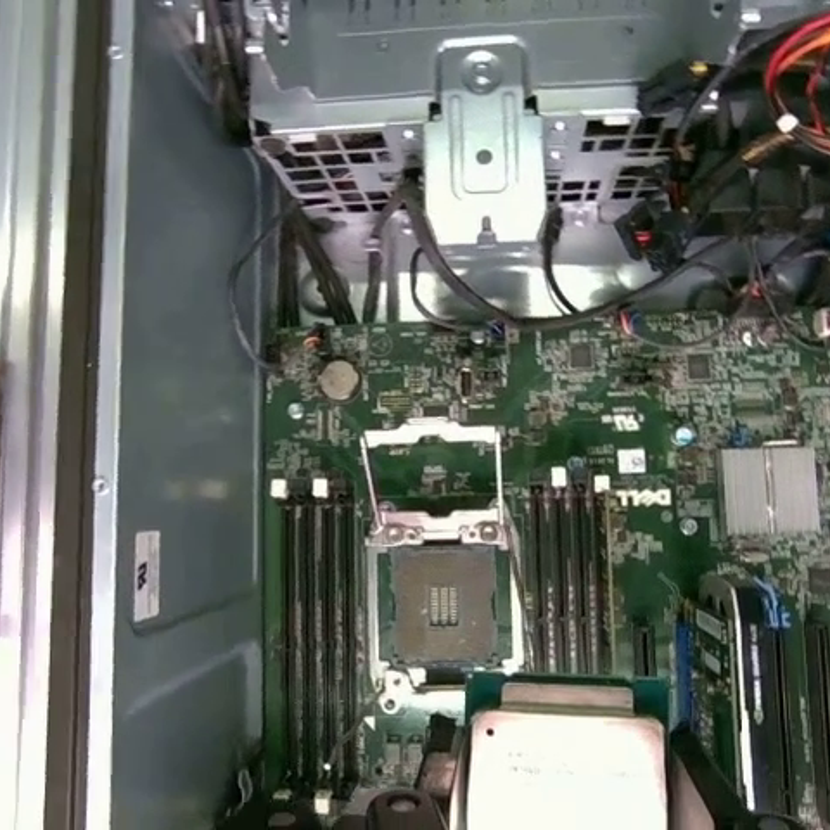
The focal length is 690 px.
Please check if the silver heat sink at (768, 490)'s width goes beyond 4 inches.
No.
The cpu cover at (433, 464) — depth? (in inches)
13.5
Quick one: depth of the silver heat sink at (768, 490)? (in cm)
32.7
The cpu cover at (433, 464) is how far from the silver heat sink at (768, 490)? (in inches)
6.4
